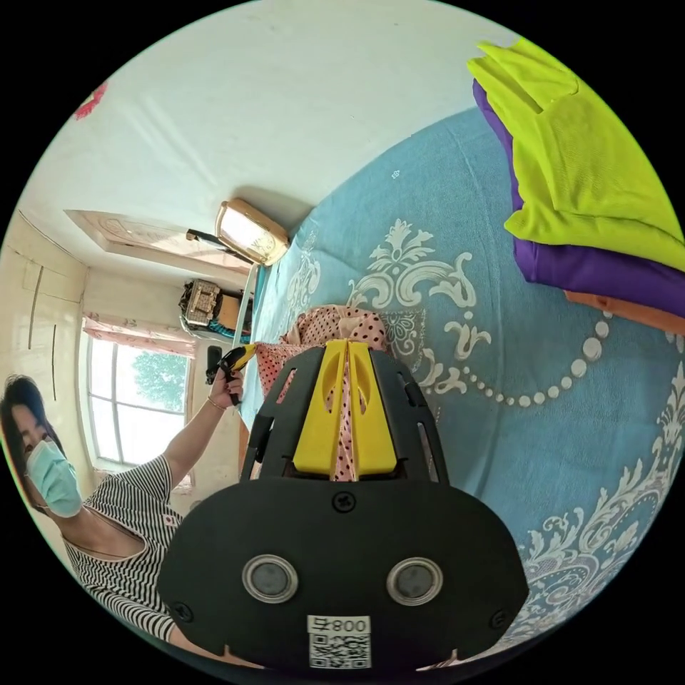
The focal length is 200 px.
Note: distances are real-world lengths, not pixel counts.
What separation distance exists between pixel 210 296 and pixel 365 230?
2.90 m

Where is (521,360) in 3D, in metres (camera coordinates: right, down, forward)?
(0.204, 0.014, 0.175)

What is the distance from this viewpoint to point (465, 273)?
24.8 cm

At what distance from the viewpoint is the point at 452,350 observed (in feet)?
0.84

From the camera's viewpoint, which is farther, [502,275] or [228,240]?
[228,240]

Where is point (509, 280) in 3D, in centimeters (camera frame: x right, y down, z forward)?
(21.1, -8.8, 19.5)

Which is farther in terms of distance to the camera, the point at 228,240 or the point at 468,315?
the point at 228,240

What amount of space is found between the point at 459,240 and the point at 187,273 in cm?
315.9

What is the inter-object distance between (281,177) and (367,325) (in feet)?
2.53

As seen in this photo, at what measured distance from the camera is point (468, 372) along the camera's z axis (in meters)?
0.23

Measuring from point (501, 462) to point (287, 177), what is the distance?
3.391 feet

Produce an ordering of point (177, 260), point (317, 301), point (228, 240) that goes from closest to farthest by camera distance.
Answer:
1. point (317, 301)
2. point (228, 240)
3. point (177, 260)

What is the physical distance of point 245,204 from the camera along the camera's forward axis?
77.1 centimetres

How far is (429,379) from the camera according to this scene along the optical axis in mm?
275

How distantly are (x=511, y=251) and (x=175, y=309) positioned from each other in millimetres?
4247

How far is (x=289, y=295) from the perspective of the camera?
0.85 m

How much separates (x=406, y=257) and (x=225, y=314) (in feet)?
10.46

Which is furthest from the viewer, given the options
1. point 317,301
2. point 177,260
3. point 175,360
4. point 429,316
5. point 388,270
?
point 175,360

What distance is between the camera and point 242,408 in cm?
121.8

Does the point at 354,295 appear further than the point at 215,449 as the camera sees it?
No

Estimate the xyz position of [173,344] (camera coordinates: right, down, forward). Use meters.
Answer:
(-3.182, -0.067, 2.901)

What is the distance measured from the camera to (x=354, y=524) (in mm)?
40

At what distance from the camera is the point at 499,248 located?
0.20m
